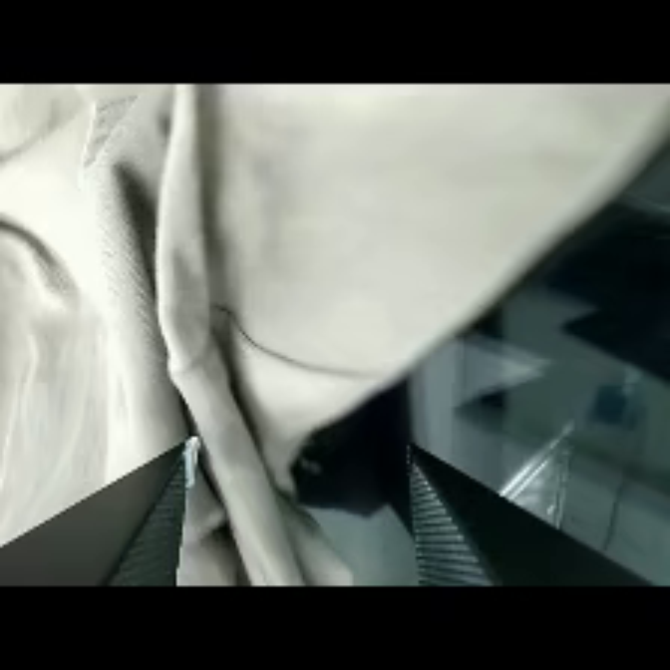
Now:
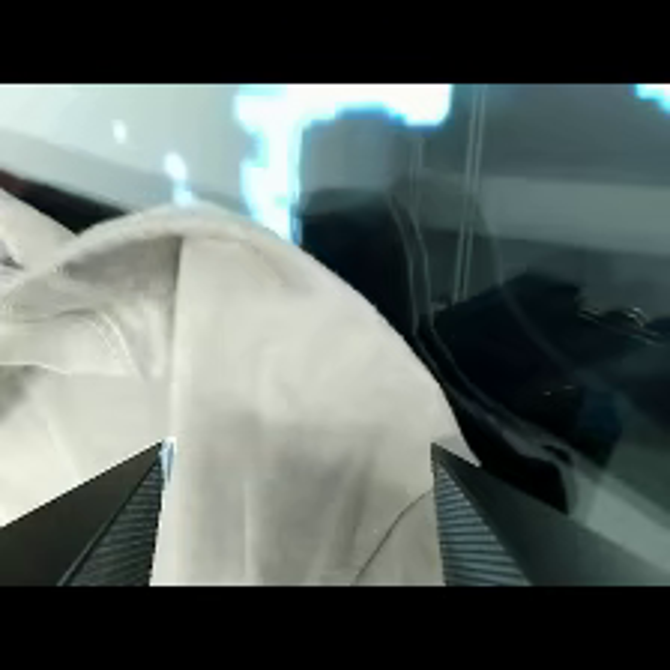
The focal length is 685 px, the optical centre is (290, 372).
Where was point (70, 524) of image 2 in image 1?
on the gripper
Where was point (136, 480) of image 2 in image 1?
on the gripper
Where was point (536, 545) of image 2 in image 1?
on the gripper
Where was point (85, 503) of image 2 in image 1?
on the gripper
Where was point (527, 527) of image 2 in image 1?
on the gripper
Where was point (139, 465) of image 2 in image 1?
on the gripper
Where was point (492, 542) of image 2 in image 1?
on the gripper
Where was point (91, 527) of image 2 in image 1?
on the gripper
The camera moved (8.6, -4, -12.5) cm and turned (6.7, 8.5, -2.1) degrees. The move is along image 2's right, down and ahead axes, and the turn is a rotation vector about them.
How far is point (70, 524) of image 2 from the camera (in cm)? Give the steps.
In image 1: it moves with the camera, so can't triangulate
Depth by eye ≈ 11.8 cm
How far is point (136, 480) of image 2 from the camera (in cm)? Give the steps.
In image 1: it moves with the camera, so can't triangulate
Depth by eye ≈ 14.1 cm
